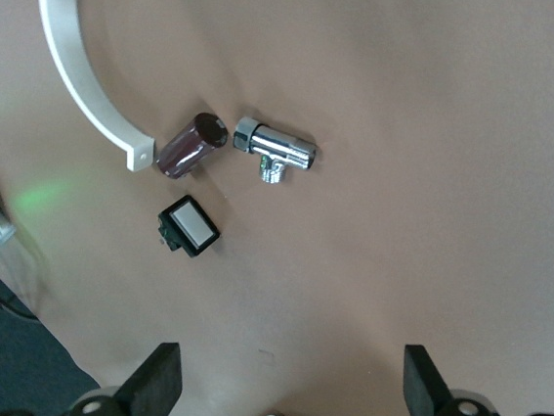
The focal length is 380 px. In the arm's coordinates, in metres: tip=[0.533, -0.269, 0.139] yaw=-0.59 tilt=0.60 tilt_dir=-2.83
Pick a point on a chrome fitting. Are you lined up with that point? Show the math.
Chrome fitting: pixel (276, 149)
Spot straight below the gripper: (377, 209)
Gap right in the image ≈ -0.071 m
Gap up in the image ≈ 0.044 m
Image right, in the arm's axes = (cos(yaw), sin(yaw)) = (cos(-0.59), sin(-0.59)) = (0.831, -0.556)
Image up, in the arm's axes = (-sin(yaw), cos(yaw)) = (0.556, 0.831)
Move = gap right × image right + gap up × image up = -0.071 × (0.831, -0.556) + 0.044 × (0.556, 0.831) = (-0.035, 0.076) m
Target = tip + move = (0.533, -0.269) + (-0.035, 0.076) = (0.498, -0.193) m
Distance to move = √((-0.035)² + 0.076²) = 0.084 m
Lined up (within 0.02 m)? 0.084 ≥ 0.02, so no
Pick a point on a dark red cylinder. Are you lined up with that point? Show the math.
Dark red cylinder: pixel (192, 145)
Spot straight below the gripper: (377, 209)
Gap right in the image ≈ -0.137 m
Gap up in the image ≈ 0.042 m
Image right, in the arm's axes = (cos(yaw), sin(yaw)) = (cos(-0.59), sin(-0.59)) = (0.831, -0.556)
Image up, in the arm's axes = (-sin(yaw), cos(yaw)) = (0.556, 0.831)
Move = gap right × image right + gap up × image up = -0.137 × (0.831, -0.556) + 0.042 × (0.556, 0.831) = (-0.090, 0.111) m
Target = tip + move = (0.533, -0.269) + (-0.090, 0.111) = (0.443, -0.158) m
Distance to move = √((-0.090)² + 0.111²) = 0.143 m
Lined up (within 0.02 m)? 0.143 ≥ 0.02, so no
